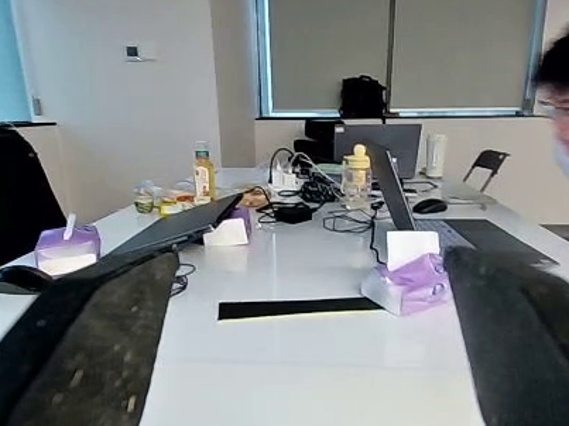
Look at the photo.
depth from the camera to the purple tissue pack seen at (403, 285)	24 in
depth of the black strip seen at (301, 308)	25 in
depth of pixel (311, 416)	16 in
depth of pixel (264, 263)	33 in
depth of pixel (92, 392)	3 in
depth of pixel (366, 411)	16 in
